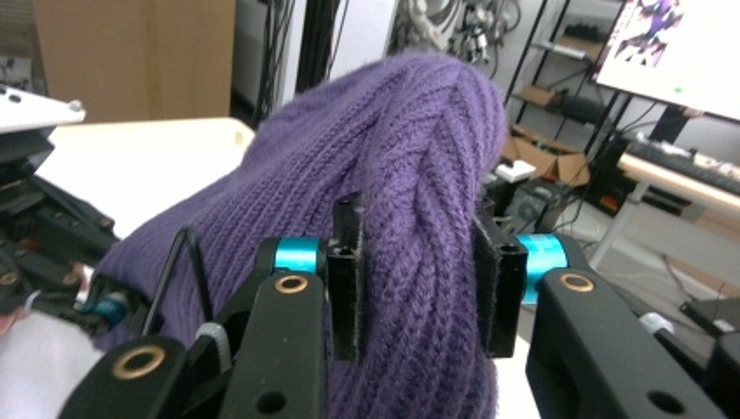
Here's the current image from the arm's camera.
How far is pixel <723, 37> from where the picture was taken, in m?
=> approximately 1.134 metres
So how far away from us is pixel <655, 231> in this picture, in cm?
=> approximately 144.7 centimetres
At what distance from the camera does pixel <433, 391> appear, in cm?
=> approximately 7.9 centimetres
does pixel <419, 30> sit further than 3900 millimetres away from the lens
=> no
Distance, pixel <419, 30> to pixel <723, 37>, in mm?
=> approximately 1741 millimetres
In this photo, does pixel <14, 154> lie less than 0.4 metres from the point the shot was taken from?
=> yes
